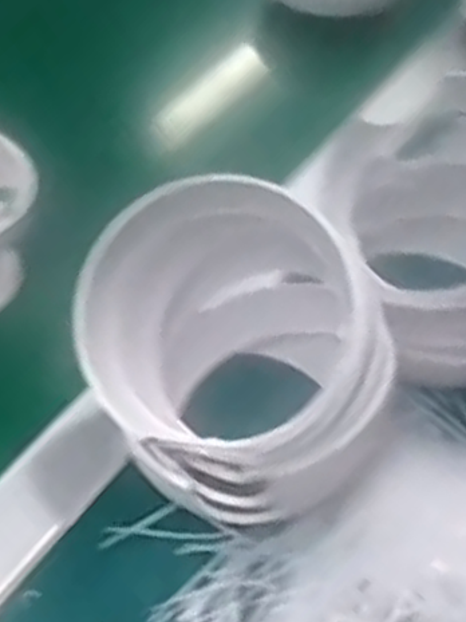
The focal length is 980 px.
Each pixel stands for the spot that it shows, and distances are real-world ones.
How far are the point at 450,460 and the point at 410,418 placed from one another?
0.089ft

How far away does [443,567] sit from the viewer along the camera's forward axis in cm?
42.8

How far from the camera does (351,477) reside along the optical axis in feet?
1.480

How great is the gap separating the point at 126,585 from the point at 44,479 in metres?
0.114

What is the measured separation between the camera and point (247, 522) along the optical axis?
0.440 metres

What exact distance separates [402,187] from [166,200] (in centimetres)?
17.0

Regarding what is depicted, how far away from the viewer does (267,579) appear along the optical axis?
425mm

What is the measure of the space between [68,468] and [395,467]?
0.568 feet

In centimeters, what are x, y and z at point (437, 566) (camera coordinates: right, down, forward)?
(8.5, 10.7, 42.8)

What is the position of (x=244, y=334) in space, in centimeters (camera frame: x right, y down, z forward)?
(0.5, 1.2, 50.6)

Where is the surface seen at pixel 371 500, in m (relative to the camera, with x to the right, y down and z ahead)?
(0.060, 0.083, 0.446)

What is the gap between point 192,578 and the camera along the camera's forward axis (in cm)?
42.3

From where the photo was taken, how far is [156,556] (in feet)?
1.410

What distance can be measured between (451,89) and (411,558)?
23.2 cm

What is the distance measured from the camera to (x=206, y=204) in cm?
42.2

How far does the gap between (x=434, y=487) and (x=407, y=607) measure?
6.4 cm

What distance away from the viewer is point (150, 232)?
0.423 meters

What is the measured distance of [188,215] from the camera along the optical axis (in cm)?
42.3
